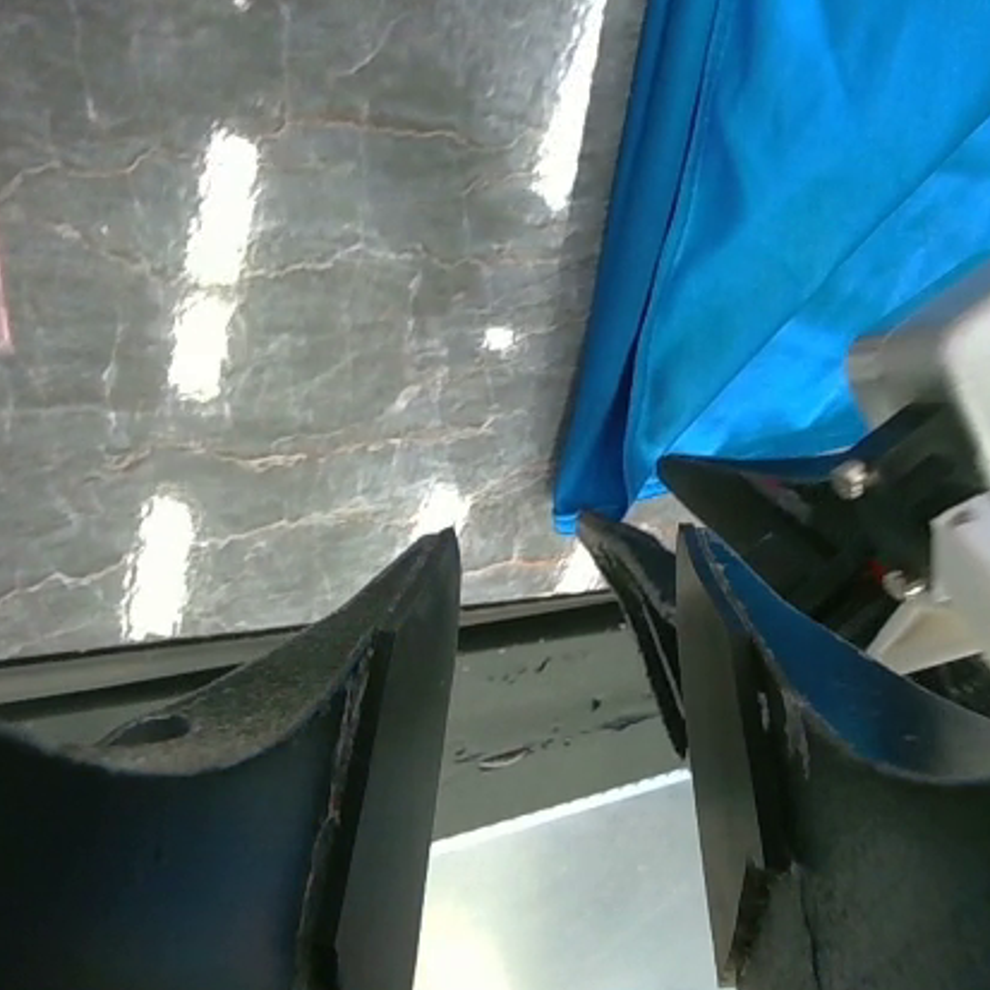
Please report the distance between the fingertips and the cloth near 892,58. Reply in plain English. The cloth near 892,58 lies roughly 21.4 cm from the fingertips.
